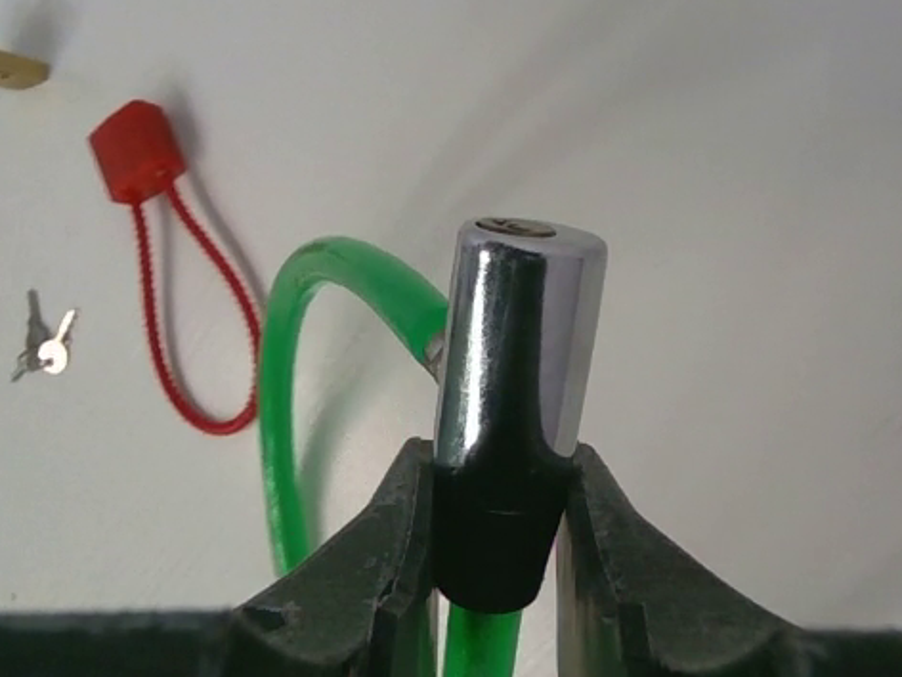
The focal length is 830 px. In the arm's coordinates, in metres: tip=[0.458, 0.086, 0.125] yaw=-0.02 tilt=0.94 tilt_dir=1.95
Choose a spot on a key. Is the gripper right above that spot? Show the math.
Key: at (54, 349)
Where the gripper would land: (689, 401)
Error right in the picture: about -0.304 m
Error up in the picture: about 0.012 m
Picture right, in the arm's axes = (cos(yaw), sin(yaw)) = (cos(-0.02), sin(-0.02)) = (1.000, -0.020)
Picture up, in the arm's axes = (-sin(yaw), cos(yaw)) = (0.020, 1.000)
Move = error right * picture right + error up * picture up = -0.304 * (1.000, -0.020) + 0.012 * (0.020, 1.000) = (-0.304, 0.018) m
New position = tip + move = (0.458, 0.086) + (-0.304, 0.018) = (0.154, 0.104) m
Length of the move = sqrt((-0.304)^2 + 0.018^2) = 0.305 m
Lined up (within 0.02 m)? 0.305 >= 0.02, so no
